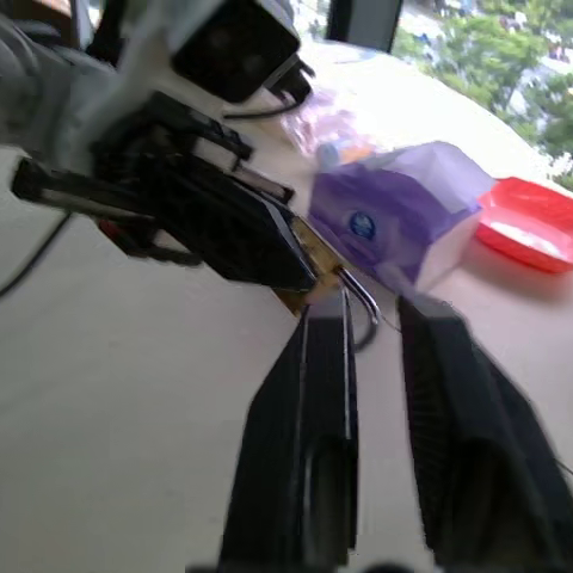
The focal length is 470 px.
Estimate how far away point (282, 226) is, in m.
0.167
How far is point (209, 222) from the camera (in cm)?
16.9
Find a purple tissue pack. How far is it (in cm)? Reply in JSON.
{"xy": [398, 211], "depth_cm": 36.5}
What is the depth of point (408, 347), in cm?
8.5
